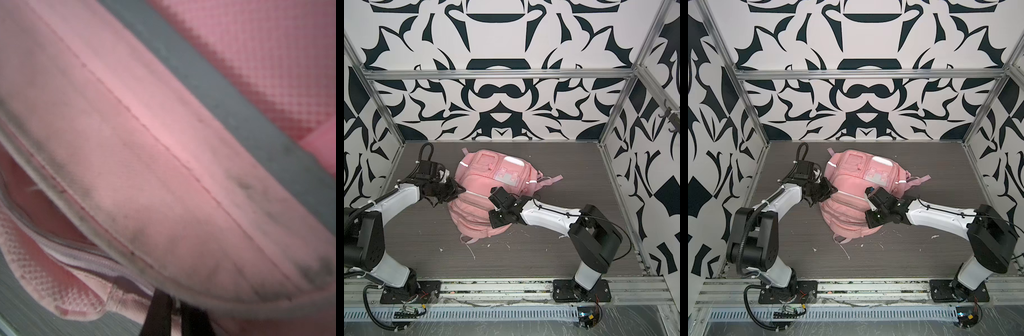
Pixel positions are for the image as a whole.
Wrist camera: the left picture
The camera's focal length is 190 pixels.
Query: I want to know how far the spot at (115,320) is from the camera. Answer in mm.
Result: 176 mm
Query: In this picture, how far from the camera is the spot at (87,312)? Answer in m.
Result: 0.114 m
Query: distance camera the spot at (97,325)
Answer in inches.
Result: 7.2 in
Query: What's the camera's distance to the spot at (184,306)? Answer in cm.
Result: 7.2 cm
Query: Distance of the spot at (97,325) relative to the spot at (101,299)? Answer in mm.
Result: 106 mm
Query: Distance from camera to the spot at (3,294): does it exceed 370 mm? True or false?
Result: false
